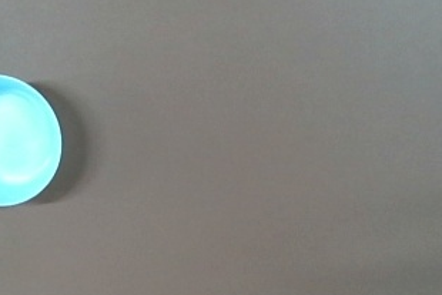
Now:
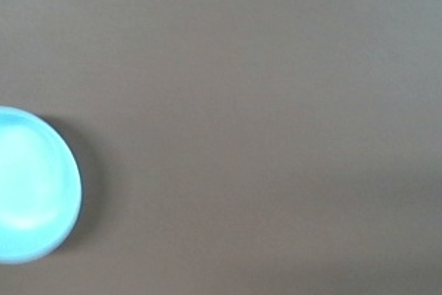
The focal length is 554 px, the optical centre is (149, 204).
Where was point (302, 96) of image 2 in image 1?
[248, 44]
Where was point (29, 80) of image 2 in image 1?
[13, 53]
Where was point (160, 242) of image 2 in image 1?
[137, 186]
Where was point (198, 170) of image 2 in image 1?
[164, 118]
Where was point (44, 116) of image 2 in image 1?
[29, 82]
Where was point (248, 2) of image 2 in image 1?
out of view
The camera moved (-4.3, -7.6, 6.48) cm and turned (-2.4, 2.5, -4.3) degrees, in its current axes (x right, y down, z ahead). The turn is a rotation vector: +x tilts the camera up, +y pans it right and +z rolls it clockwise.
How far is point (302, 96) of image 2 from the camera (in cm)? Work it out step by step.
Match in image 1: (248, 44)
Lens distortion: small
Without the rotation = (248, 44) rotated by (2.4, -2.5, 4.3) degrees = (237, 27)
Parallax in y = 27 - 96 = -69 px
Pixels from centre = 27 - 204 = -177 px
Depth = (focal length × move down - pixels from centre × move ahead) / parallax = (554 × (-7.6) - (-177) × 6.48) / (-69) = (-4210.4 - (-1146.96)) / (-69) = -3063.44 / (-69) = 44.4 cm
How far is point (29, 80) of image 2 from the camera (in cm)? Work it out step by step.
Match in image 1: (13, 53)
Lens distortion: small
Without the rotation = (13, 53) rotated by (2.4, -2.5, 4.3) degrees = (-2, 15)
Parallax in y = 15 - 80 = -65 px
Pixels from centre = 15 - 204 = -189 px
Depth = (focal length × move down - pixels from centre × move ahead) / parallax = (554 × (-7.6) - (-189) × 6.48) / (-65) = (-4210.4 - (-1224.72)) / (-65) = -2985.68 / (-65) = 45.9 cm
